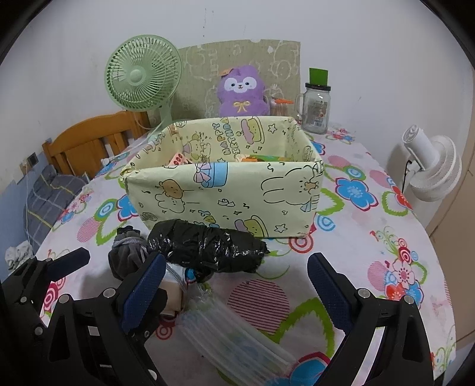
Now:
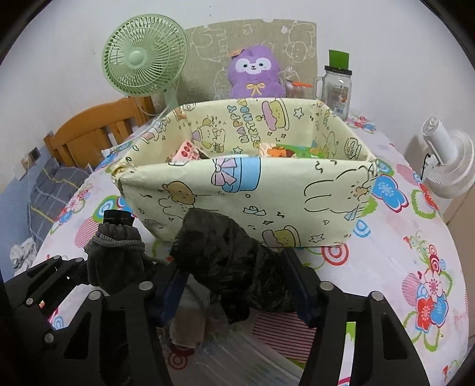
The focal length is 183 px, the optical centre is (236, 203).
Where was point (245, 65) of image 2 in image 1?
[233, 84]
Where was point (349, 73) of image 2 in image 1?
[328, 89]
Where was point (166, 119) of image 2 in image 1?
[162, 134]
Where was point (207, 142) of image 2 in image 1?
[196, 154]
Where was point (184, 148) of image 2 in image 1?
[176, 159]
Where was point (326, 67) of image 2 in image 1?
[306, 84]
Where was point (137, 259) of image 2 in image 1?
moved
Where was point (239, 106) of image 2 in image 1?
[222, 123]
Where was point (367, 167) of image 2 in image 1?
[311, 166]
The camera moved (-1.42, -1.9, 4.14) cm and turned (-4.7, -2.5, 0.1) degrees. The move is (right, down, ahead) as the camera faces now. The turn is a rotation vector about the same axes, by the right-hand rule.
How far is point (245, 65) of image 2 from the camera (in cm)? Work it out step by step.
Same point in image 1: (233, 84)
Lens distortion: too large to triangulate
Depth by eye ≈ 36.6 cm
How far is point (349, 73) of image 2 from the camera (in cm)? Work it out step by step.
Same point in image 1: (328, 89)
Lens distortion: too large to triangulate
Depth by eye ≈ 28.6 cm
